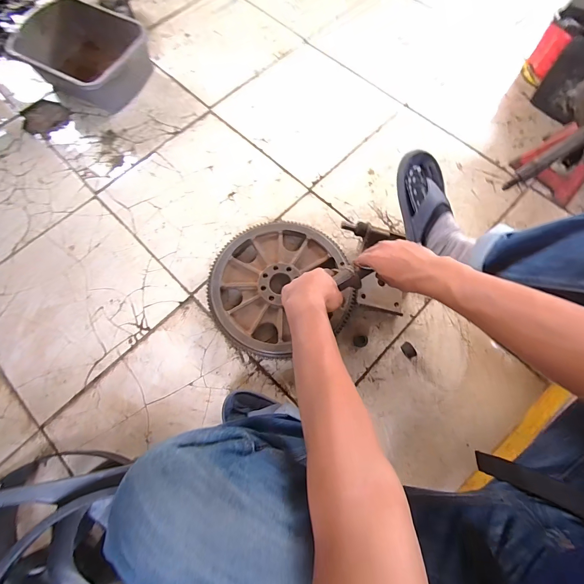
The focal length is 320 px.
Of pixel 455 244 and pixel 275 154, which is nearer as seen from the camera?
pixel 455 244

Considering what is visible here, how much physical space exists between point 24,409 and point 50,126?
763 millimetres

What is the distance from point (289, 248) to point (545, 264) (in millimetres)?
498

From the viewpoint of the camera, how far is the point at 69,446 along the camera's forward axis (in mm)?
652

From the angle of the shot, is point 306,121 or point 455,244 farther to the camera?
point 306,121

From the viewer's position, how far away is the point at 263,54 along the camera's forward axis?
1.01m

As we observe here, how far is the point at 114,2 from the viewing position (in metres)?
0.97

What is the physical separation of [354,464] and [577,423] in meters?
0.32

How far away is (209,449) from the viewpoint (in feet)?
0.85

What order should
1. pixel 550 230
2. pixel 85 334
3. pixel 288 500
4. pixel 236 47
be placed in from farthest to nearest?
1. pixel 236 47
2. pixel 85 334
3. pixel 550 230
4. pixel 288 500

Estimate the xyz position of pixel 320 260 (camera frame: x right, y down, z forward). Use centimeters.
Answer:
(6.6, -7.1, 73.3)

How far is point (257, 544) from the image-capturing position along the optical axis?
0.719 feet

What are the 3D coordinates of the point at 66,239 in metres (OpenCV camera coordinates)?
(-0.567, -0.132, 0.806)

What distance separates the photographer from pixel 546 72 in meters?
0.87

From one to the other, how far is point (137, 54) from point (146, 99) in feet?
0.35

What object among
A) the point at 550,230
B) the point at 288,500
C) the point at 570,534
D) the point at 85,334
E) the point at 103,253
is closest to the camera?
the point at 288,500

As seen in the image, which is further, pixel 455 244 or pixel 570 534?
pixel 455 244

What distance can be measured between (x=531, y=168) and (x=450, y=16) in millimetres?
830

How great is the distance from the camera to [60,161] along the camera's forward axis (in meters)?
0.89

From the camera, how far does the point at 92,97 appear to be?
0.88 m

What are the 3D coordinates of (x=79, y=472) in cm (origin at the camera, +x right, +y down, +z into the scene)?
(-41.6, 35.4, 62.8)

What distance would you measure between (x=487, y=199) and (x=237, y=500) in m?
0.90

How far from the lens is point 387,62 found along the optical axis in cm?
99.8
